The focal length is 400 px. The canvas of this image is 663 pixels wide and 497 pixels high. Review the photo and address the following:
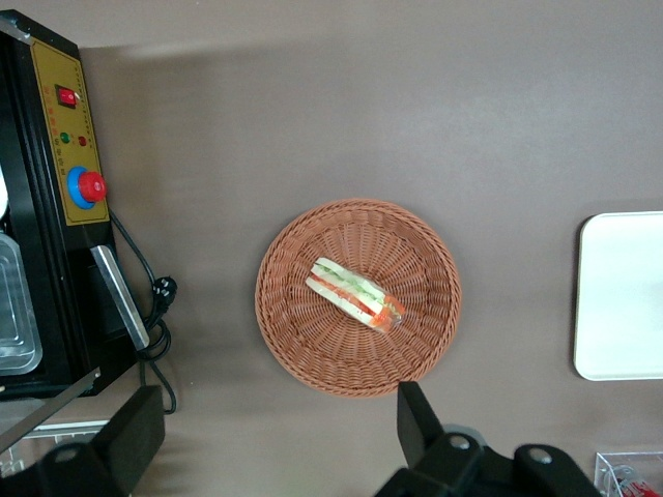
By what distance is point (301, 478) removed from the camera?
2.212ft

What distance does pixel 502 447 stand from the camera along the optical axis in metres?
0.659

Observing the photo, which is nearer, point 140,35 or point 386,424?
point 140,35

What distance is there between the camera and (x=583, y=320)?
61.9cm

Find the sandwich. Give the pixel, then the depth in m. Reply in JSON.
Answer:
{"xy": [357, 294], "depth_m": 0.519}

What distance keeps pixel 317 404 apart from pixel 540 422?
365 millimetres

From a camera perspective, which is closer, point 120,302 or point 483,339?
point 120,302

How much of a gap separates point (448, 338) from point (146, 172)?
0.509 meters

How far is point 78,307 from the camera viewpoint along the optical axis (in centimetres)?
51.1

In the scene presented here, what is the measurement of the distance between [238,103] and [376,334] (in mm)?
400

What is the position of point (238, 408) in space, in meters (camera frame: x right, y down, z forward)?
(-0.157, 0.254, 0.658)

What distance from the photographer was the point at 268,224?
24.01 inches

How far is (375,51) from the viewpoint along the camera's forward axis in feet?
1.868

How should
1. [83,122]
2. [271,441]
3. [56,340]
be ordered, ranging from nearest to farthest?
[56,340] → [83,122] → [271,441]

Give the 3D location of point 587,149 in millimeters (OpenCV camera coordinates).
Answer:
(371, -152, 583)

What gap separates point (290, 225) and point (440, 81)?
298 mm

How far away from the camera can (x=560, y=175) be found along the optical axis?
590mm

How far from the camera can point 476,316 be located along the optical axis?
0.626 m
